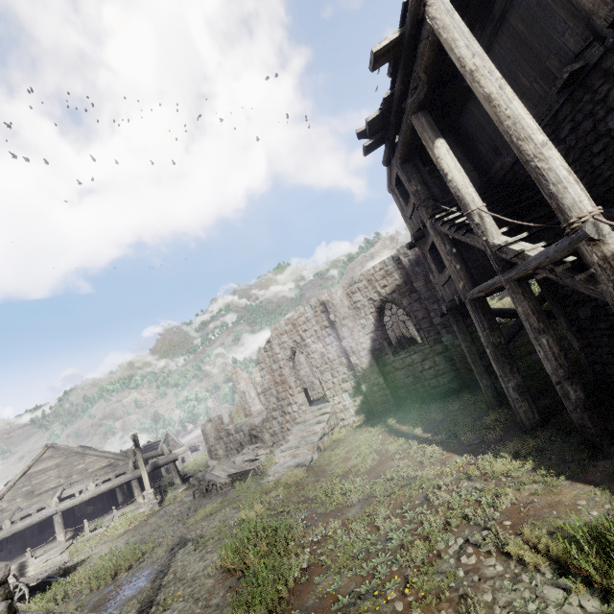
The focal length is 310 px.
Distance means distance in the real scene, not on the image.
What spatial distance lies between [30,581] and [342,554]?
13.5 metres

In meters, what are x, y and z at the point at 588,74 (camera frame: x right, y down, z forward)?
(5.27, -4.35, 5.74)

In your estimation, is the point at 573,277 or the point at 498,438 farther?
the point at 498,438

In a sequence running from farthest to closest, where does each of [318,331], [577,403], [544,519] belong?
[318,331], [577,403], [544,519]

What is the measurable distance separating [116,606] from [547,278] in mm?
14795

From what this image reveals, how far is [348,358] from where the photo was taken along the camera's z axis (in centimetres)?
1781

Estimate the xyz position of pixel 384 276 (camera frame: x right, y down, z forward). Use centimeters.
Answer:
(419, -164, 1667)

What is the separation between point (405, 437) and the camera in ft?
40.7

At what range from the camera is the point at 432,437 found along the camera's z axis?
37.4 ft

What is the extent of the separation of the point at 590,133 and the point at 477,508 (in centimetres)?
765

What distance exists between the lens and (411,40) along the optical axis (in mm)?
6559

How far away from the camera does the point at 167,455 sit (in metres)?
22.4

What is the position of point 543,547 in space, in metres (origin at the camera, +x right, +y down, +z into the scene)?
(3.22, 3.27, 4.18)

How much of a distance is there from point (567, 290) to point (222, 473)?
18047mm

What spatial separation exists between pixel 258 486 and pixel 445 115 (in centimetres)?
1621

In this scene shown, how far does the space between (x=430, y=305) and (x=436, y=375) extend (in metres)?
3.53

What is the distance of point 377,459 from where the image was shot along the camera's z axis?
12.0m

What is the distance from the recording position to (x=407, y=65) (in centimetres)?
712

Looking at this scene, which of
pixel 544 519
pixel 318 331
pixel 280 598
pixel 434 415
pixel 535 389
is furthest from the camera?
pixel 318 331

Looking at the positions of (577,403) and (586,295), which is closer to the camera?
(577,403)

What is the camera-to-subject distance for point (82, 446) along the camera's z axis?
30062mm

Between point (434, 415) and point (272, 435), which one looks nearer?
point (434, 415)

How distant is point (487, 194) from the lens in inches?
348
